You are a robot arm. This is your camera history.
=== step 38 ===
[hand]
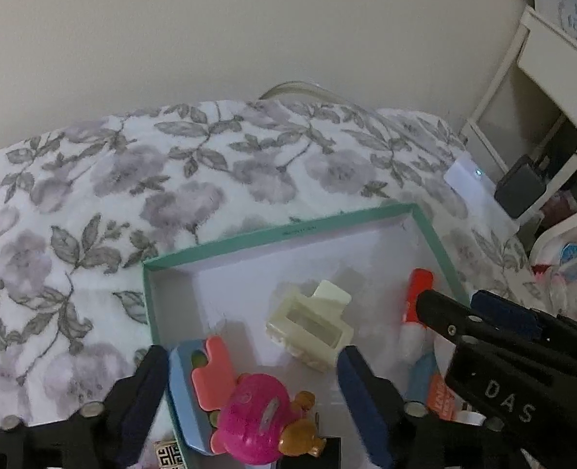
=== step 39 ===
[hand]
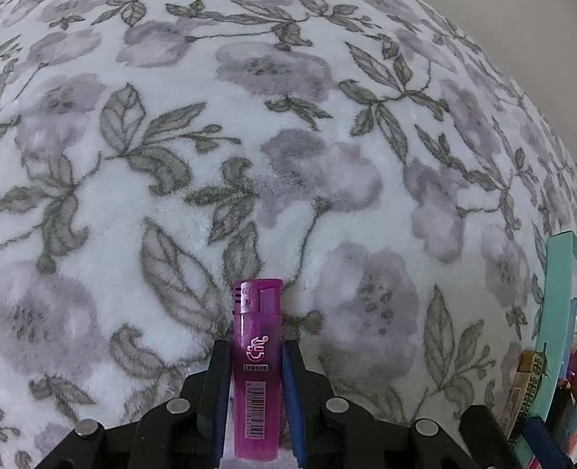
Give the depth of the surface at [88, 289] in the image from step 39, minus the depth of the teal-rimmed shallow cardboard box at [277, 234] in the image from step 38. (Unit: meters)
-0.103 m
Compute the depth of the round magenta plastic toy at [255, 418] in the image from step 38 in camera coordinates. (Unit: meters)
0.098 m
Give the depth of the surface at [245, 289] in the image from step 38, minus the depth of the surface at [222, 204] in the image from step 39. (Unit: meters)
0.072 m
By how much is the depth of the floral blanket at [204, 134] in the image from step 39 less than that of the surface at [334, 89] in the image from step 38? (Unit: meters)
0.249 m
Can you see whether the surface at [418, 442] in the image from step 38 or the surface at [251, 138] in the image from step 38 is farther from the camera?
the surface at [251, 138] in the image from step 38
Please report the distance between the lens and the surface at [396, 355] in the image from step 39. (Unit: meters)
0.137 m
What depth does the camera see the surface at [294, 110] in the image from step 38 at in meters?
0.342 m
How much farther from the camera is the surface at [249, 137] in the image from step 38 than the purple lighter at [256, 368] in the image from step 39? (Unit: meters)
0.189 m
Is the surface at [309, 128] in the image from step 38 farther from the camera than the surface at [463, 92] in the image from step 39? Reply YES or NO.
YES
